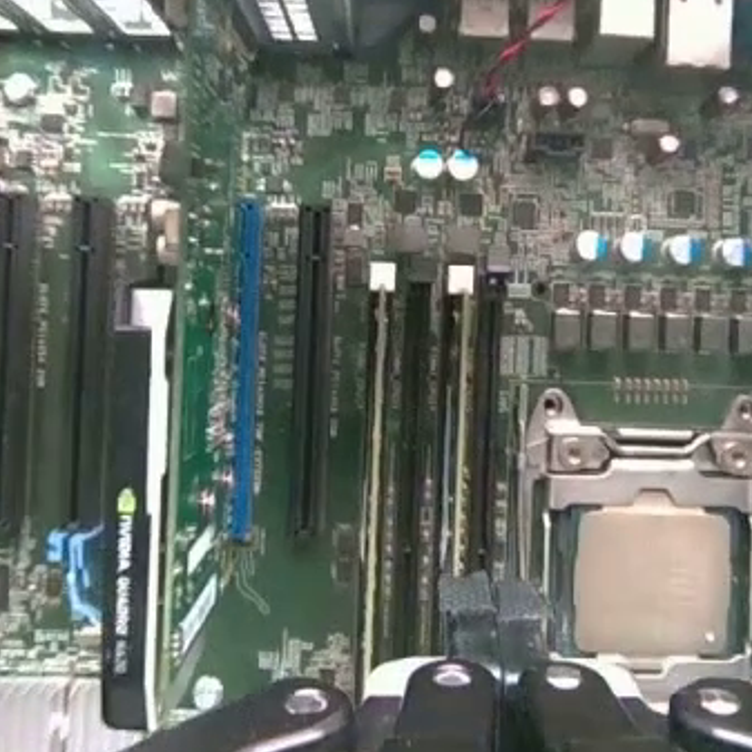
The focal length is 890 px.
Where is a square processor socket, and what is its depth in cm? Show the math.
Pixel: (652, 579)
Endpoints: (574, 581), (733, 581)
Apparent span = 733 - 574 = 159 px
Actual span ≈ 4.4 cm
Depth = focal length * actual span / apparent span = 890 * 4.4 / 159 = 24.6 cm
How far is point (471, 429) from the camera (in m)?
0.245
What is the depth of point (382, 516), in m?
0.244
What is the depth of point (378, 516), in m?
0.243
